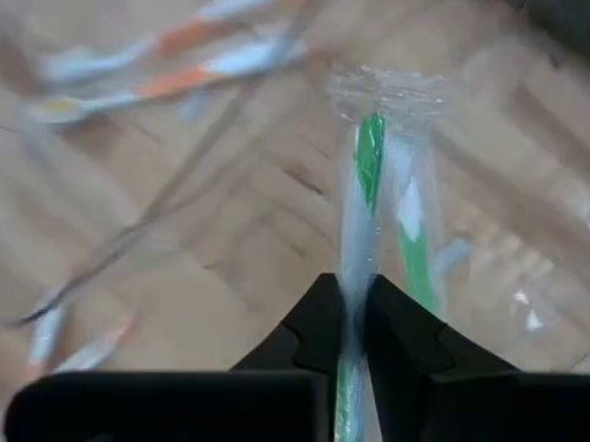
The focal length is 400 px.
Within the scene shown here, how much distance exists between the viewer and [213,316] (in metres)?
0.256

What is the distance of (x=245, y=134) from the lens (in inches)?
9.74

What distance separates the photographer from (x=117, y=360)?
27.0cm

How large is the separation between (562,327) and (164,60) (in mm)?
280

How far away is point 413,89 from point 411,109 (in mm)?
12

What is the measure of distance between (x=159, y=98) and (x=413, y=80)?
15.7 centimetres

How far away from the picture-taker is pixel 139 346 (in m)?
0.267

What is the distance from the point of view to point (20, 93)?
28.1 cm

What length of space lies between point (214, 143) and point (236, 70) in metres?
0.046

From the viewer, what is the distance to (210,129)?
25.2 centimetres

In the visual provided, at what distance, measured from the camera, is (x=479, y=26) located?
21.6 centimetres

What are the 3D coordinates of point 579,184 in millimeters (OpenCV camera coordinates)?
(154, -20, 207)

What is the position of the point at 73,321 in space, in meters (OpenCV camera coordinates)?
(-0.150, 0.068, 0.277)

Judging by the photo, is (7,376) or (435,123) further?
(7,376)

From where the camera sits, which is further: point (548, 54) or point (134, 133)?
point (134, 133)

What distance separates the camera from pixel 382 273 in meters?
0.230

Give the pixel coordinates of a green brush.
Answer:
(365, 184)
